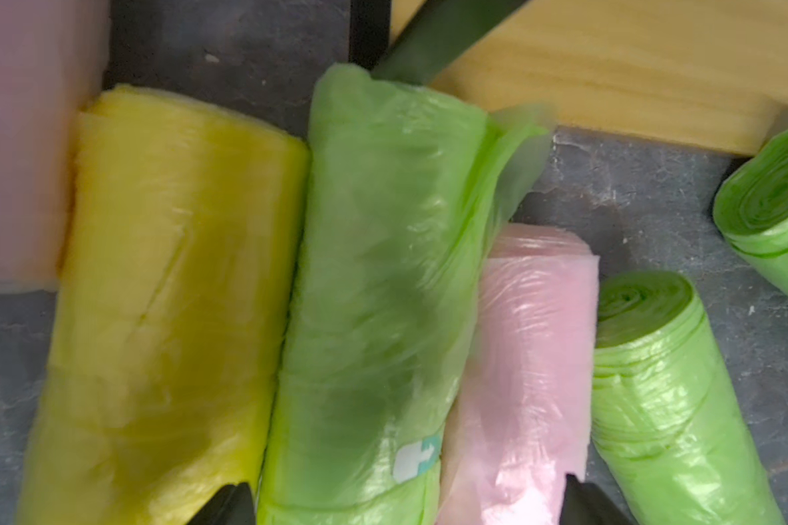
I'm trying to figure out which is farther from the gripper's fingertips, the yellow roll seen at (164,324) or the green roll seen at (373,324). Which is it? yellow roll
Would moving the gripper left take it away from the pink roll seen at (517,427)? yes
To bring the green roll seen at (373,324) over to the pink roll seen at (517,427), does the robot need to move it down or up in the image? down
